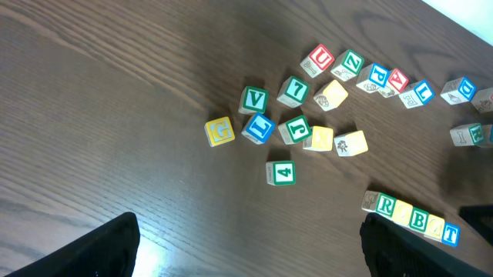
Q1. What's the fingertip-to-target distance if the target is the yellow cube at [331, 95]? A rough figure will do.
A1. 0.29 m.

Q2. Sideways, where's the block at [218, 127] compared to the fingertips? A rough figure will do.
A2. 0.04 m to the left.

Q3. How far are you from the blue-lettered cube at [257, 131]? Measure from the fingertips. A rough figure will do.
A3. 0.23 m.

